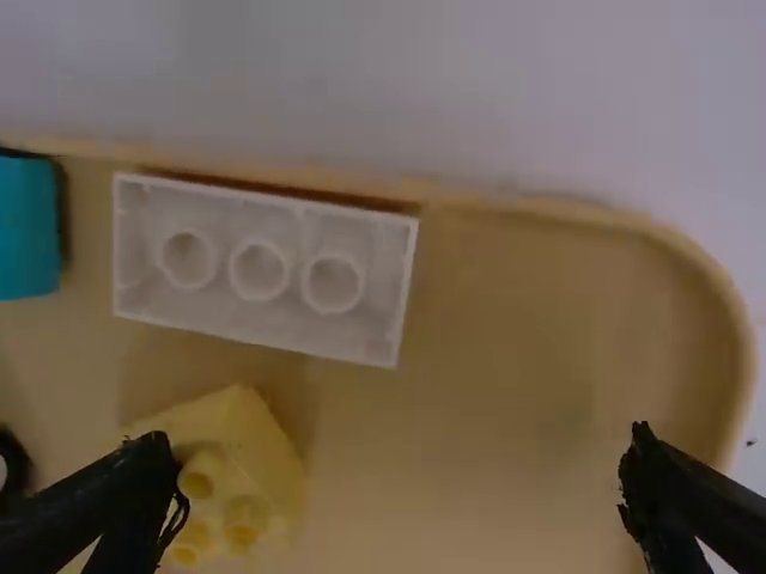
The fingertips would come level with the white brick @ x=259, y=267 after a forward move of 2.0 cm.
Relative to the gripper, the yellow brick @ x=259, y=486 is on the left.
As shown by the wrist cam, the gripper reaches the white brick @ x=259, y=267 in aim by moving up.
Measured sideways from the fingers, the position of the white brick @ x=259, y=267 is 2.8 cm left.
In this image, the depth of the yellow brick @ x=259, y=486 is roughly 10.1 cm.
